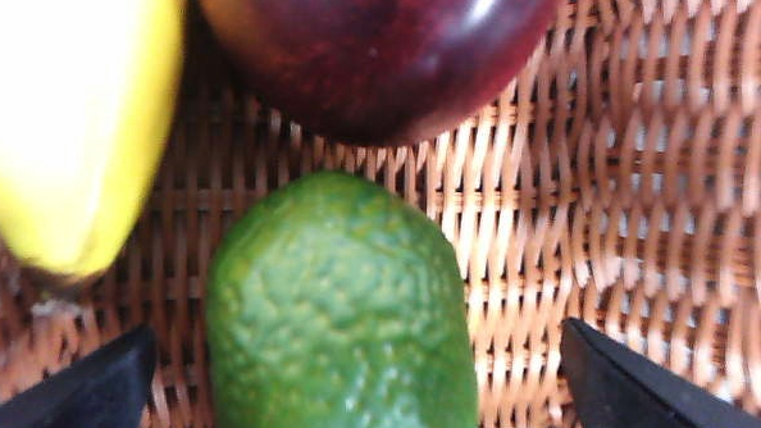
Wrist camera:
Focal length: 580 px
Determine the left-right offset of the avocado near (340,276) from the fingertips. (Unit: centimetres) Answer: 0.4cm left
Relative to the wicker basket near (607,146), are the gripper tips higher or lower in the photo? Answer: lower
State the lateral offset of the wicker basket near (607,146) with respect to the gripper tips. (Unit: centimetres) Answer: 6.2cm right
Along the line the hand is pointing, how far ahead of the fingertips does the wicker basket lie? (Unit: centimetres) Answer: 3.8cm
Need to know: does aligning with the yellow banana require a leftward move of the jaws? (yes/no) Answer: yes
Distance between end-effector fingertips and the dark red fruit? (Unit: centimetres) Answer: 6.9cm
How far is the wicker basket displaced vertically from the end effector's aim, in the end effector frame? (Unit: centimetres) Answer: 3.1cm up
